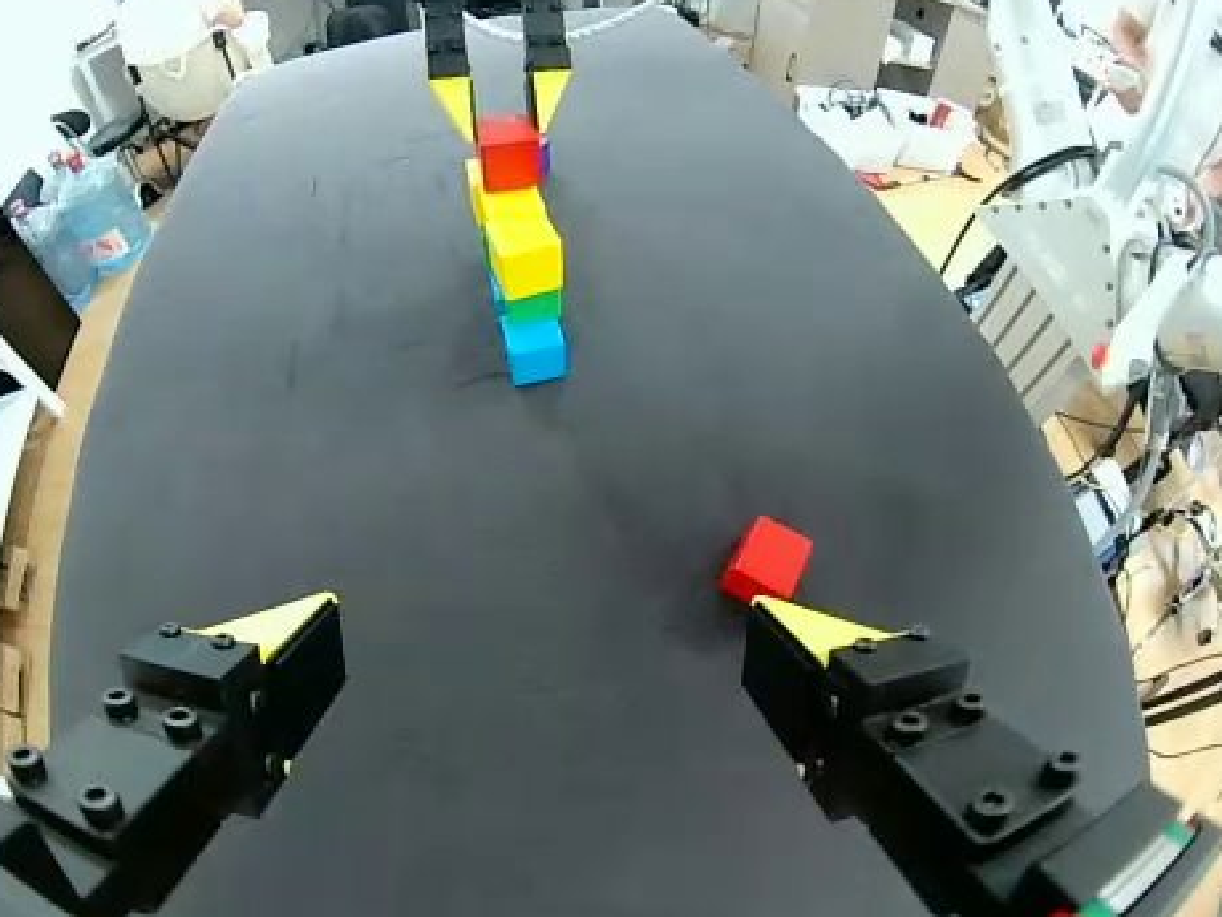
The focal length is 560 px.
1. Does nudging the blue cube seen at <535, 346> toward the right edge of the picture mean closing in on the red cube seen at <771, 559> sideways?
yes
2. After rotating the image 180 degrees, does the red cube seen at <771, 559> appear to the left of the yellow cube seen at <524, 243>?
yes
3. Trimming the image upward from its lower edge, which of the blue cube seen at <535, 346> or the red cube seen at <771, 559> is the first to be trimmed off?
the red cube
